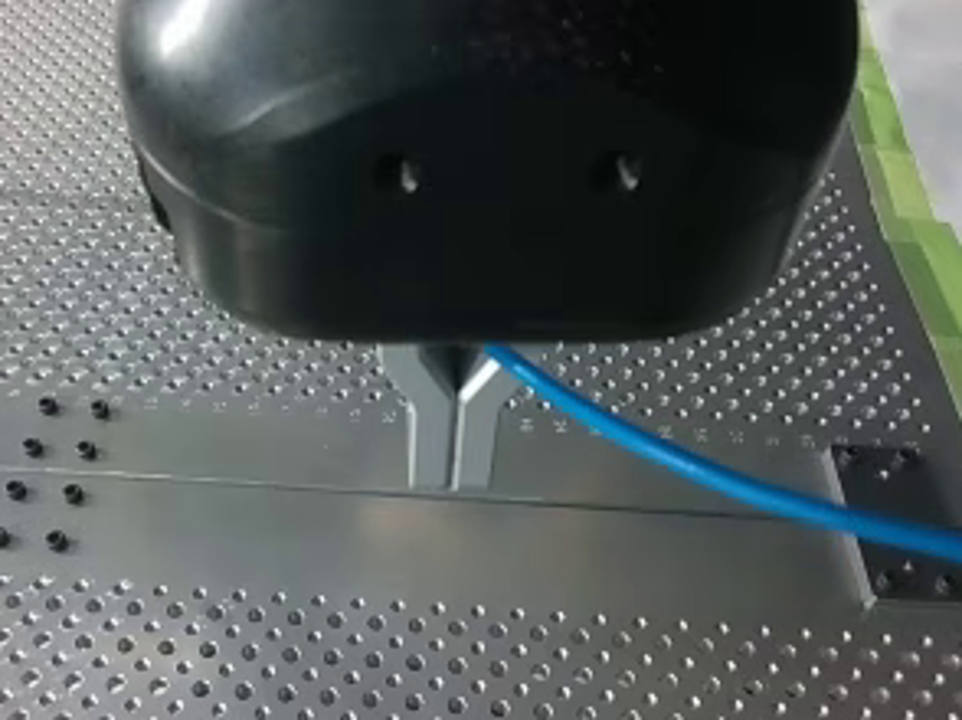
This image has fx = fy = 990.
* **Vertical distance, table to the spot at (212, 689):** 0.0 cm.
